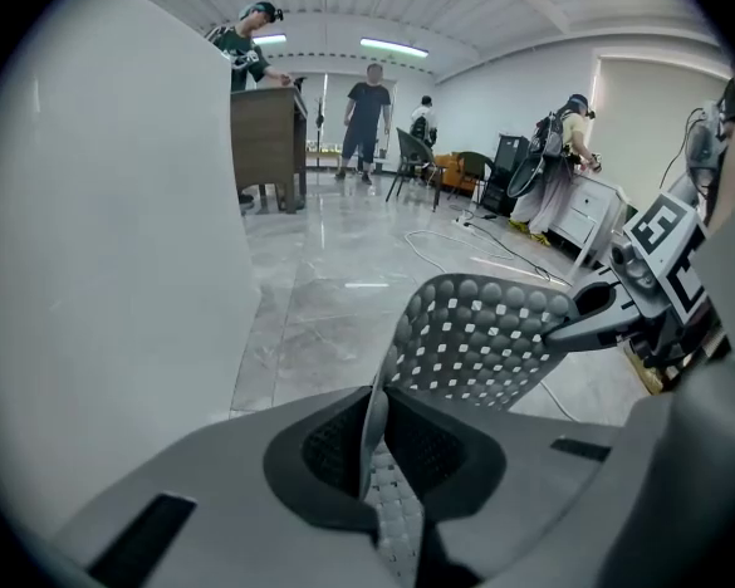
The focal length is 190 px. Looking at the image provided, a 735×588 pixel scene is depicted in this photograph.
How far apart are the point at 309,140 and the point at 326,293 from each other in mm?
4851

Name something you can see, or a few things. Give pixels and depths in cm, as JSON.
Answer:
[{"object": "wooden desk", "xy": [269, 138], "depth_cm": 80.3}, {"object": "mat", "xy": [480, 339], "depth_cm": 16.0}]

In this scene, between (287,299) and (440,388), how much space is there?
461 mm

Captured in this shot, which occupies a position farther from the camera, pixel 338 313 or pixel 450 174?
pixel 450 174

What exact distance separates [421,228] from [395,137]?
4.287 meters

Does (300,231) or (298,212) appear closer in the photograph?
(300,231)

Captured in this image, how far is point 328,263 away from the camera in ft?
2.243

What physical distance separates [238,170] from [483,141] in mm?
3568

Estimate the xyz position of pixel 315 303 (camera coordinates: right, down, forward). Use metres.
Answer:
(-0.143, 0.026, 0.517)

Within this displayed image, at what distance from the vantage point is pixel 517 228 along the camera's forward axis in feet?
5.190

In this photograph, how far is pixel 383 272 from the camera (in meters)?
0.666

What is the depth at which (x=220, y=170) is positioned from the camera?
268mm

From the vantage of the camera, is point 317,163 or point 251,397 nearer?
point 251,397

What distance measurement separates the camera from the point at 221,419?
0.241 metres

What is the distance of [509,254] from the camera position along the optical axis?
0.964 metres

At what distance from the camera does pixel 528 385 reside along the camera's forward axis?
15.4cm

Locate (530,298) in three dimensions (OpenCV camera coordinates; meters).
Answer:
(0.168, 0.005, 0.157)

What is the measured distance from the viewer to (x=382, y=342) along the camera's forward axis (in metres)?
0.434
